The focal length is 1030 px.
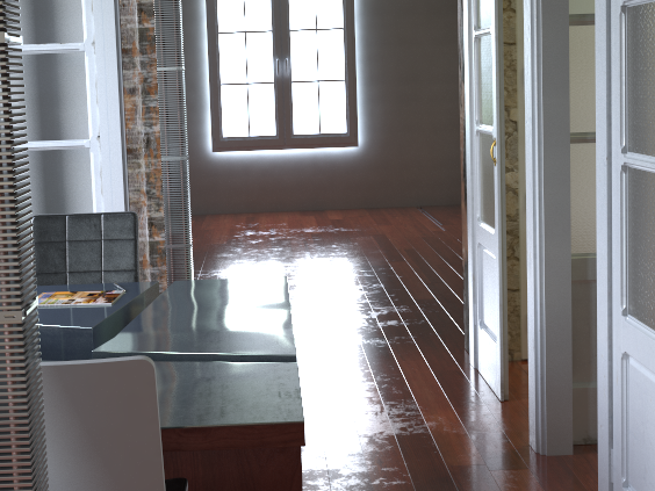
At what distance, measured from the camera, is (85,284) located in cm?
393

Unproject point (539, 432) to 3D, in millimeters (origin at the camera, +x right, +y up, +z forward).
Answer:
(782, -689, 3898)

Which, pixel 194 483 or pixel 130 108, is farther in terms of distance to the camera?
pixel 130 108

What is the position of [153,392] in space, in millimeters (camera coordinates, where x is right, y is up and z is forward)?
(-321, -272, 1905)

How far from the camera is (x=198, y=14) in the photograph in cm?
1086

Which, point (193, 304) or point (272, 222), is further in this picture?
point (272, 222)

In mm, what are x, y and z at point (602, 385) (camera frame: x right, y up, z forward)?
(803, -409, 3086)

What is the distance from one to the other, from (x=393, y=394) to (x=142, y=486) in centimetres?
278

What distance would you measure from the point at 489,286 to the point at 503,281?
0.24m

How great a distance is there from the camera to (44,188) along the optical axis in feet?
16.1

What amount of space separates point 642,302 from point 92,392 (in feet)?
5.12

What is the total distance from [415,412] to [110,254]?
4.73 ft

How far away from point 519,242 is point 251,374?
2663mm

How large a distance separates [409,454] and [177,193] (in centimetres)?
154

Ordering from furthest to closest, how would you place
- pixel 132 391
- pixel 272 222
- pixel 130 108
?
pixel 272 222
pixel 130 108
pixel 132 391

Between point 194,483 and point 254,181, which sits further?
point 254,181

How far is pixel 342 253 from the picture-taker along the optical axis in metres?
8.41

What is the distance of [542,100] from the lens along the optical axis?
12.1ft

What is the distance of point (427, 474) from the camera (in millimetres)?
3740

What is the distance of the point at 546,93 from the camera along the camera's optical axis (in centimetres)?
368

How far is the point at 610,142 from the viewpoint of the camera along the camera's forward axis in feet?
9.58

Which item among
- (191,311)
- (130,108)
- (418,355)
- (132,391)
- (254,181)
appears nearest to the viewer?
(132,391)

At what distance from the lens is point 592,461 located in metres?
3.83
